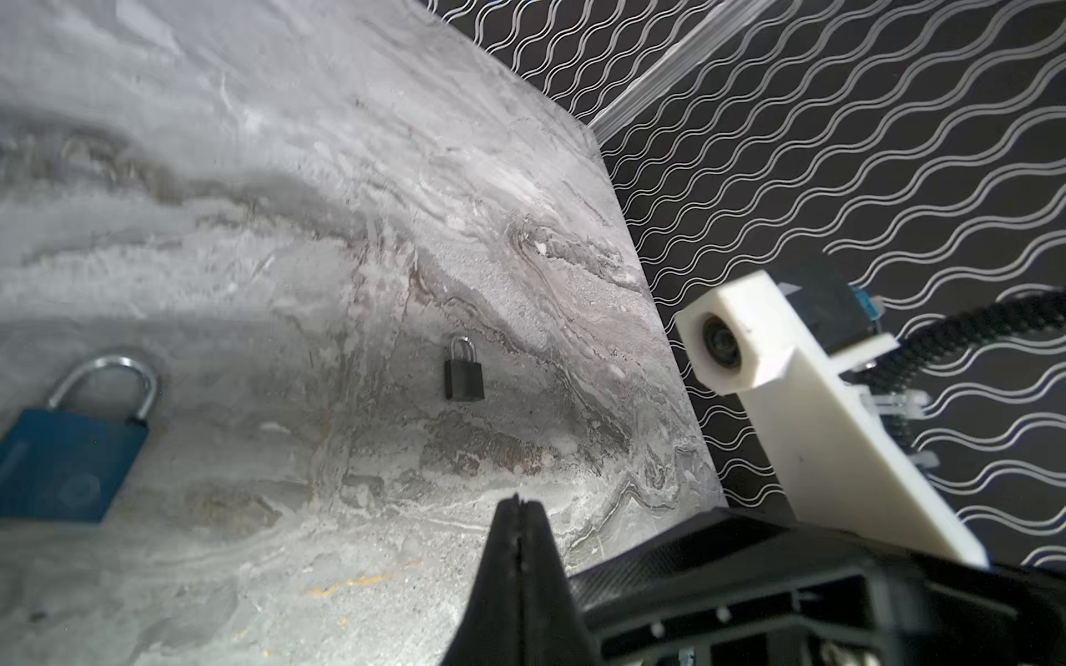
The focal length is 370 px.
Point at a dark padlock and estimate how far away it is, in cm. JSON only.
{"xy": [464, 387], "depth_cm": 29.0}
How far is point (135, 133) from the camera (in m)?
0.205
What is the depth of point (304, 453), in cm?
20.8
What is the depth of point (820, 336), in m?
0.111
